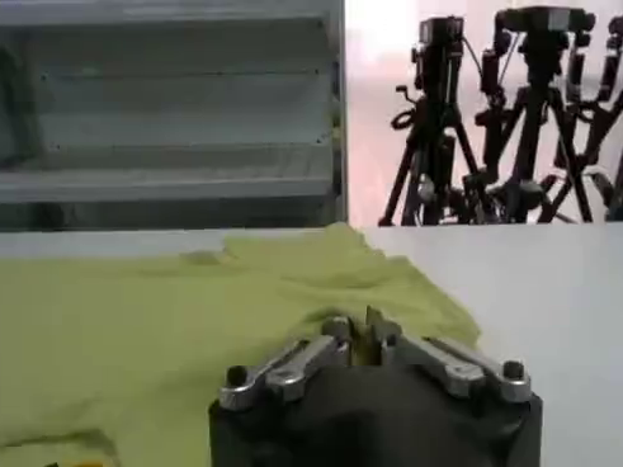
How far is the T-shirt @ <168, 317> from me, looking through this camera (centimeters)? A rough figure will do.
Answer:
35 centimeters
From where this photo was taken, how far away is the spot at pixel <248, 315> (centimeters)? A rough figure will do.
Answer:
35 centimeters
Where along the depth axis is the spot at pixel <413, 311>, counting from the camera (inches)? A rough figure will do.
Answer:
13 inches
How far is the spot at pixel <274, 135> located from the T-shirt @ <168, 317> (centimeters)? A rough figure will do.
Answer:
100 centimeters
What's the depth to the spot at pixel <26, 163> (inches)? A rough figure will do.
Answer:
49 inches
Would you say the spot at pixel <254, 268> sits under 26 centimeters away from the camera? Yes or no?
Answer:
no
